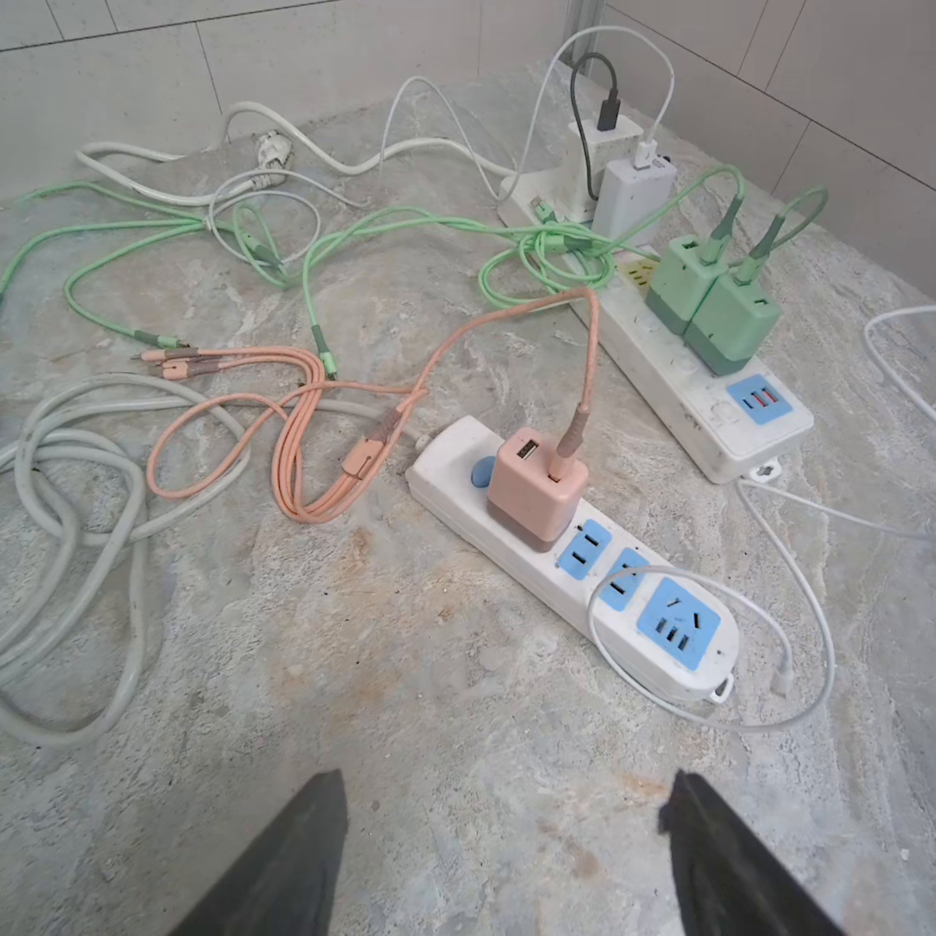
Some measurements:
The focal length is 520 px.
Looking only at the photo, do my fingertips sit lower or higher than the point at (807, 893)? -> higher
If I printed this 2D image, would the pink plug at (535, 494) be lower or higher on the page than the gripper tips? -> higher
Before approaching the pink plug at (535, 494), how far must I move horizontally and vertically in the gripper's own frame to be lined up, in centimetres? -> 1.2 right and 2.7 down
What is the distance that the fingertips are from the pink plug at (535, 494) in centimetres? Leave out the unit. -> 16.3
